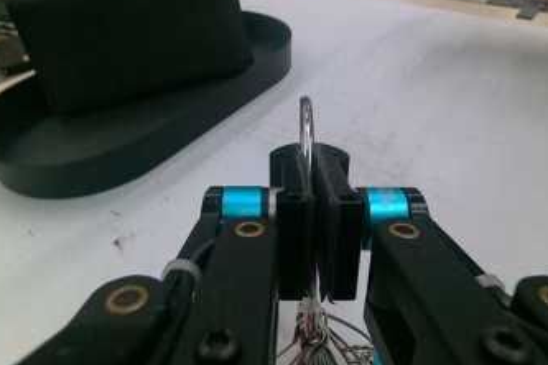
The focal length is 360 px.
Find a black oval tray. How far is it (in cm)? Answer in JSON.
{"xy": [114, 152], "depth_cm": 22.9}
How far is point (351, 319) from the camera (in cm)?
17.1
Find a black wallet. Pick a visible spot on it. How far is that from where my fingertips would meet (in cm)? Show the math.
Where the fingertips would meet: pixel (305, 194), depth ≈ 11.4 cm
Black wallet: pixel (125, 38), depth ≈ 30.9 cm
Ahead = object depth - fingertip depth = 30.9 - 11.4 = 19.5 cm
Right of the fingertips ≈ -13.9 cm
Down from the fingertips ≈ -12.2 cm
Distance = √(ahead² + right² + down²) = √(19.5² + (-13.9)² + (-12.2)²) = 26.9 cm
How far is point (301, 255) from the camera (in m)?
0.086
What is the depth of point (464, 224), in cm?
21.0
